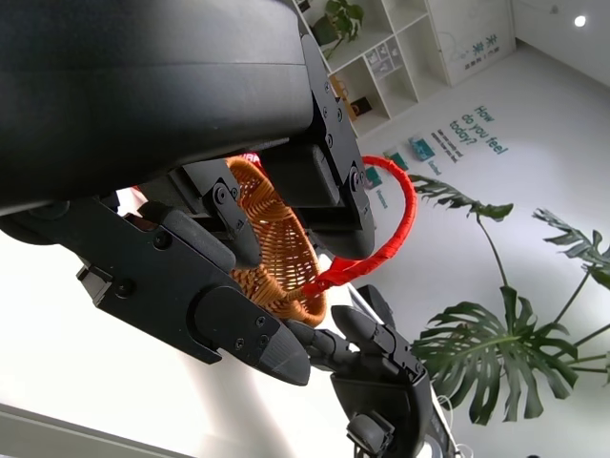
the spot at 490,207 distance from viewpoint: 199 cm.
the spot at 486,252 distance from lens: 281 cm.
the spot at 41,297 range from camera: 22 cm.
